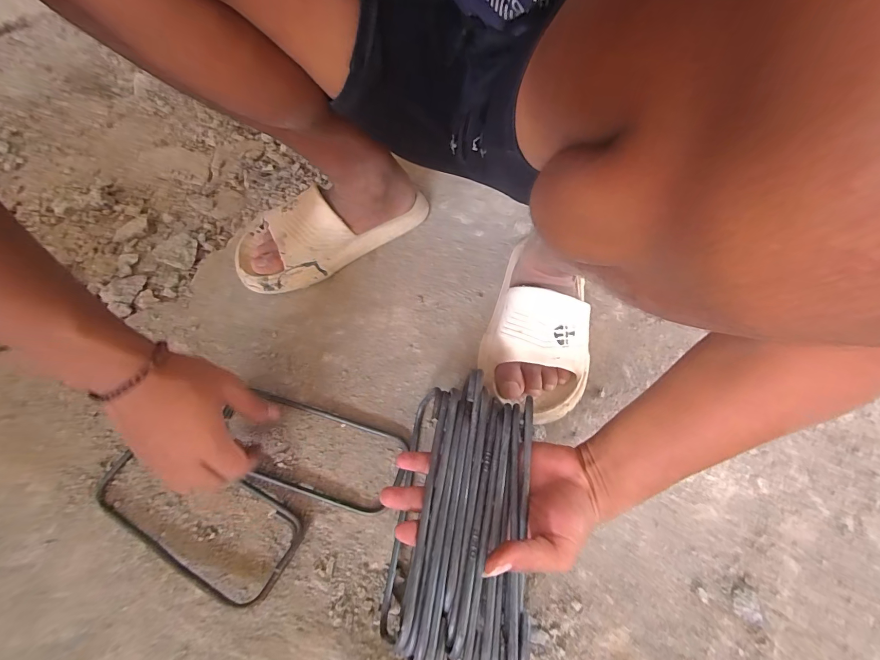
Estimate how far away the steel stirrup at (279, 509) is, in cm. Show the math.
Opposite edges: (111, 462), (281, 575)
True size ~ 19.3 cm
Size in pixels = sqrt((281 - 111)**2 + (575 - 462)**2) = 204 px
Focal length ~ 370 px
Depth = focal length * true size / size in pixels = 370 * 19.3 / 204 = 35.0 cm
